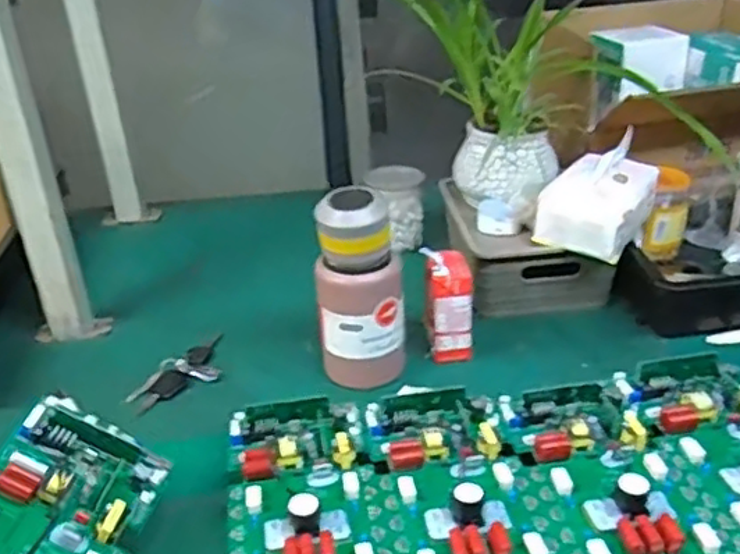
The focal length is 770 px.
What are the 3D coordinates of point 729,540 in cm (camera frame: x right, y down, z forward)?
(26.9, 19.7, 58.1)

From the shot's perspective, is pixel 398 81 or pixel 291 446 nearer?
pixel 291 446

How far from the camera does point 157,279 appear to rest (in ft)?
3.48

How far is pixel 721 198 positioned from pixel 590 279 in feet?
0.85

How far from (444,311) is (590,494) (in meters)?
0.26

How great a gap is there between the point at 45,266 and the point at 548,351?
1.925 ft

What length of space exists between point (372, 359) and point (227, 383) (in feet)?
0.55

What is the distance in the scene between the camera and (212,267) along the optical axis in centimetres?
107.4

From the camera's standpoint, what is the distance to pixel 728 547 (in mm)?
577

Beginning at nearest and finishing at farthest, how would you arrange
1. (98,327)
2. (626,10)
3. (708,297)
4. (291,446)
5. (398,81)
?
(291,446)
(708,297)
(98,327)
(626,10)
(398,81)

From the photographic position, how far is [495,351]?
0.87 meters

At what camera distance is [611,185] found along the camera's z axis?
0.85 meters

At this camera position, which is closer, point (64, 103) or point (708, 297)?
point (708, 297)

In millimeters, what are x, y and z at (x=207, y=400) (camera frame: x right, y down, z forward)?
(-173, 132, 824)

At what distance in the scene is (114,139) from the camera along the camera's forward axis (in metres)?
1.20

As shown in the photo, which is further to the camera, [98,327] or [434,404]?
[98,327]

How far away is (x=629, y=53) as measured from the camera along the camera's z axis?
3.706 ft

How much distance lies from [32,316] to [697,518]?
795 millimetres

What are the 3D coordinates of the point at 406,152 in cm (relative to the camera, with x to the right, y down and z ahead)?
(12.4, -41.8, 261.2)

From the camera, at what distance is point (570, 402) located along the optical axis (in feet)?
2.33

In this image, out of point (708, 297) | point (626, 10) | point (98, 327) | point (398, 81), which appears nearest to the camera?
point (708, 297)

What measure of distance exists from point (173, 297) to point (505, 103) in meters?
0.49

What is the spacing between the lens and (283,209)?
1.17 metres
